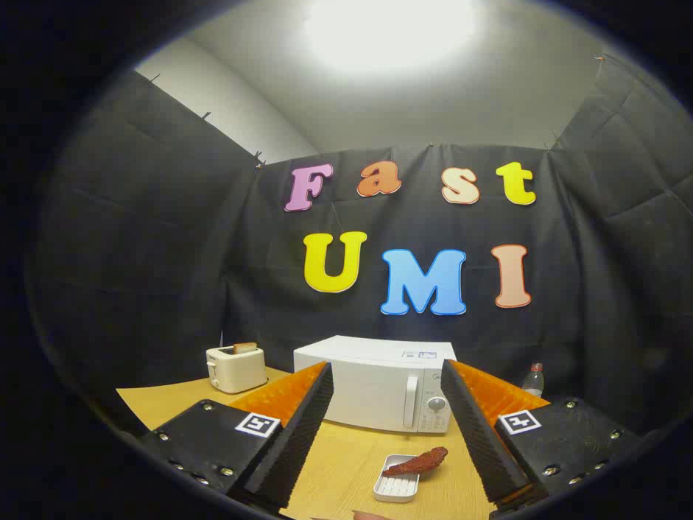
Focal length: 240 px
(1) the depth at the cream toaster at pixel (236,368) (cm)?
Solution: around 67.4 centimeters
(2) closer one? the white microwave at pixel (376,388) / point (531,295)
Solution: the white microwave at pixel (376,388)
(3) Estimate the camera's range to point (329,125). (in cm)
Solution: around 239.7 centimeters
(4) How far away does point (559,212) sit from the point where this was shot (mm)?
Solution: around 759 millimeters
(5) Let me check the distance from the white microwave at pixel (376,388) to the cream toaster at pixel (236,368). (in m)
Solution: around 0.496 meters
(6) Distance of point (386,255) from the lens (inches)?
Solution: around 40.4 inches
